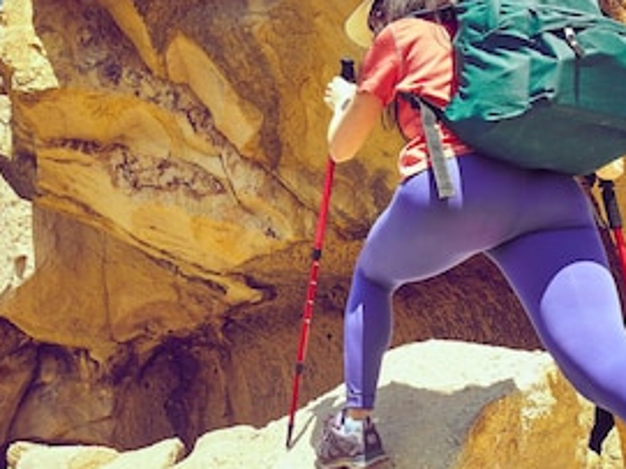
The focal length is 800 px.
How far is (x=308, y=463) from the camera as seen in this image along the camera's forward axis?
323cm

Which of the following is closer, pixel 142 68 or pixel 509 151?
pixel 509 151

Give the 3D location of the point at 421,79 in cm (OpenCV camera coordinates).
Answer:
(31, -45, 243)

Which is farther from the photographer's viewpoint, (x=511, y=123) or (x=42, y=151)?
(x=42, y=151)

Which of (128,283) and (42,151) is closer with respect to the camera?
(42,151)

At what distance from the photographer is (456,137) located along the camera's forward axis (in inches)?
92.7

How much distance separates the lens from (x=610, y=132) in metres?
2.26

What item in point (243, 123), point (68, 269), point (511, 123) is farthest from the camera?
point (68, 269)

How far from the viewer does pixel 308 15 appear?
22.2ft

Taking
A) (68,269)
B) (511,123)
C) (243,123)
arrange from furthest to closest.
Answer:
(68,269) > (243,123) > (511,123)

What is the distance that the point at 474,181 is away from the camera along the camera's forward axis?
7.60 ft

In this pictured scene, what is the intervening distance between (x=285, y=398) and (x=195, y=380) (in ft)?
6.49

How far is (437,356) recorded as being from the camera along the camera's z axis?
12.6 ft

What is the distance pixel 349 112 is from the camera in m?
2.61

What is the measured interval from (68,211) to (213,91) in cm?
248

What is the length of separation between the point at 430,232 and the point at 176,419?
9.07 m

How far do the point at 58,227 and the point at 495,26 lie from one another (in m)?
7.79

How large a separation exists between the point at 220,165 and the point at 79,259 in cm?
271

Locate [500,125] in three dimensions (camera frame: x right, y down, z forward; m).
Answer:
(0.49, -0.29, 2.20)

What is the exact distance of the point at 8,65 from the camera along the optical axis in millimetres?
7327

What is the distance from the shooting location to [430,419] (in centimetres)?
328

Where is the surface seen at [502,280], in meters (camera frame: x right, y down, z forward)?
(1.73, 0.44, 7.50)

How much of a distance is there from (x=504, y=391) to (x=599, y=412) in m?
1.26
